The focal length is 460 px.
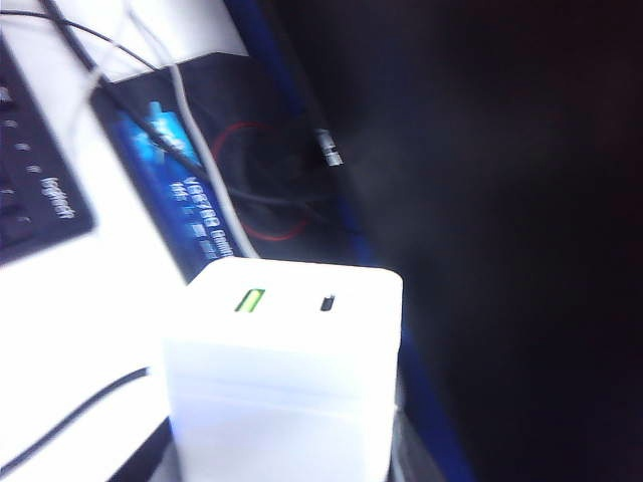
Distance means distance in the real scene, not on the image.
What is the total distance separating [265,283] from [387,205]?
0.785 ft

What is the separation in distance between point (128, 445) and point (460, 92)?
1.051 feet

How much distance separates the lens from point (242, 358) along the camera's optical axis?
7.8cm

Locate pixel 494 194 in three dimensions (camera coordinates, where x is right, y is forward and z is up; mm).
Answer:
(101, 276, 27)

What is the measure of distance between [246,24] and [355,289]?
47.3cm

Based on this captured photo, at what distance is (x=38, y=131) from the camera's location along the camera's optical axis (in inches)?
12.24

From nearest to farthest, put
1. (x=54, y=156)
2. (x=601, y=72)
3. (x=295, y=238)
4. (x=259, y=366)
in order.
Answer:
(x=259, y=366), (x=601, y=72), (x=54, y=156), (x=295, y=238)

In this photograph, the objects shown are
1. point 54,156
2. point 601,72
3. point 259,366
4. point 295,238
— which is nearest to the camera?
point 259,366

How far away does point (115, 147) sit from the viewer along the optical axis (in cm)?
36.1

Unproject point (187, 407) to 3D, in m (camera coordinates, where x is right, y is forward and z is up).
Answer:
(-0.025, 0.083, -0.031)

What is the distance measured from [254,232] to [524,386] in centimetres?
26.2

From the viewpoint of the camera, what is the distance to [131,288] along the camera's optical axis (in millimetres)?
349

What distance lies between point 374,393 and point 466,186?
0.754ft

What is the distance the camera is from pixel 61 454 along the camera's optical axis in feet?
0.957

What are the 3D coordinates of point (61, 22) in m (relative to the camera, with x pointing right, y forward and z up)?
(-0.204, 0.352, 0.167)

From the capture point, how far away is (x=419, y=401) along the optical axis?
0.537 meters

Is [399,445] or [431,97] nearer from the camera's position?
[399,445]

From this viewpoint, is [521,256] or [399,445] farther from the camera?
[521,256]

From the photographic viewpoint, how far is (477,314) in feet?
1.031

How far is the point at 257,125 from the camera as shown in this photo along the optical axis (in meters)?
0.474

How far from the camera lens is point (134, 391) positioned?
333mm

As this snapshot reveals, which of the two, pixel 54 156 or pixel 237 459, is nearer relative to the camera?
pixel 237 459

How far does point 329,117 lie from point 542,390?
9.33 inches
